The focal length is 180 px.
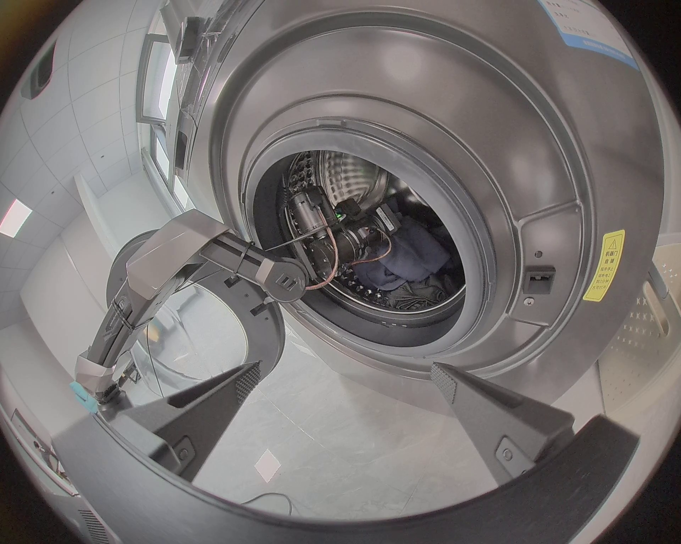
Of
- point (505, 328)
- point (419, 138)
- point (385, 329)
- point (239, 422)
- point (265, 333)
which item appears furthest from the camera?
point (239, 422)

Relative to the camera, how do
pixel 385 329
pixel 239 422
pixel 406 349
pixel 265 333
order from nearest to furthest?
pixel 406 349, pixel 385 329, pixel 265 333, pixel 239 422

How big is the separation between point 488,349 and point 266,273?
25.3 centimetres

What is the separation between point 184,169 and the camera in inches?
9.88

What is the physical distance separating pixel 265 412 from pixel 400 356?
651 millimetres

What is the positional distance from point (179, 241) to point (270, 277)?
0.113m

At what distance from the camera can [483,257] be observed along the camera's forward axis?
0.104 m

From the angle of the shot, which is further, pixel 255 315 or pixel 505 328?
pixel 255 315

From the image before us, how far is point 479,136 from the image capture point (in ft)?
0.217

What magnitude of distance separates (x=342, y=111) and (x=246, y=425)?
92.9 centimetres

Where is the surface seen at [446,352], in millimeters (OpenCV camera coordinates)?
(131, 101, 198)

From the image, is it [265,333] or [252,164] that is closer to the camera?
[252,164]

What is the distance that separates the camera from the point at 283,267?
19.7 centimetres

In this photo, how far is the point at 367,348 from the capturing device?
12.20 inches

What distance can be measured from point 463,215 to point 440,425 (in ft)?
1.698

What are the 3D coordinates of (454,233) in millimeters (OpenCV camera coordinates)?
(73, -24, 106)

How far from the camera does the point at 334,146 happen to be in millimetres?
110

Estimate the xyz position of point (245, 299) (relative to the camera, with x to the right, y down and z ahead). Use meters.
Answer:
(-0.180, 0.051, 0.319)

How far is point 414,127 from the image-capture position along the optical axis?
83 millimetres

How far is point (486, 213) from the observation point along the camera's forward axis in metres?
0.089

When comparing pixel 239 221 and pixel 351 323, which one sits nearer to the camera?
pixel 239 221

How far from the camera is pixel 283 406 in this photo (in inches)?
22.77
